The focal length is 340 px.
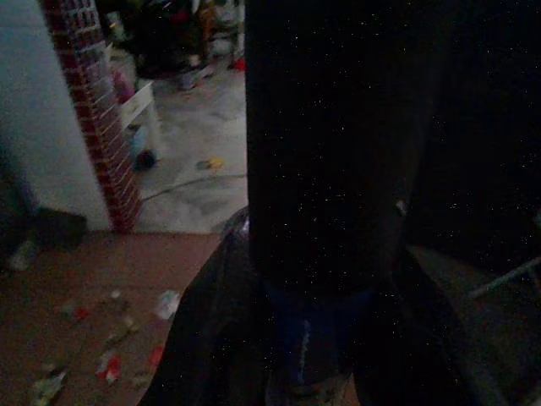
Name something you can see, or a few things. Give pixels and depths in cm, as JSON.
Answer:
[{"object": "litter", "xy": [111, 364], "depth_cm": 90.2}, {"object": "handle", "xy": [308, 339], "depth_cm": 6.6}]

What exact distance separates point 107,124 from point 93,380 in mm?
768

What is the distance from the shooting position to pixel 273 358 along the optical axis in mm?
69

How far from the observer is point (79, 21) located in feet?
3.188

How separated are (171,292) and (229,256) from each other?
1.101 meters

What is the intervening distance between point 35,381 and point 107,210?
0.581m

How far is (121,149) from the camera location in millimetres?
1243

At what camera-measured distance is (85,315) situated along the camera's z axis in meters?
1.019

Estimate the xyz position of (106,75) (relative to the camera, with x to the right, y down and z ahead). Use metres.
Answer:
(-0.539, -0.412, 1.118)

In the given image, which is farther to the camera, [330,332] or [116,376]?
[116,376]

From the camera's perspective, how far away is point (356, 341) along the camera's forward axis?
0.069 meters

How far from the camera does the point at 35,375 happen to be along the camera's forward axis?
0.886 metres

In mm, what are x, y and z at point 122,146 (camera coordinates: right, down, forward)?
(-541, -198, 1249)

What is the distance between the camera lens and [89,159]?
46.11 inches

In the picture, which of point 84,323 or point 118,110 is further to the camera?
point 118,110

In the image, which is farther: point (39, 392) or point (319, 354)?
point (39, 392)

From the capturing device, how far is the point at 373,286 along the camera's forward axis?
2.44 inches

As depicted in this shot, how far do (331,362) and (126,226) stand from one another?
53.54 inches
